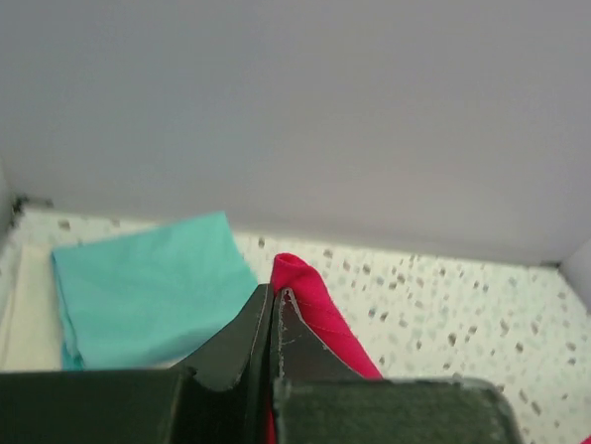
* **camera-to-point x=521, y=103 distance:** 62.8 centimetres
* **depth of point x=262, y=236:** 71.3 centimetres
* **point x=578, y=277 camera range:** 91.4 centimetres
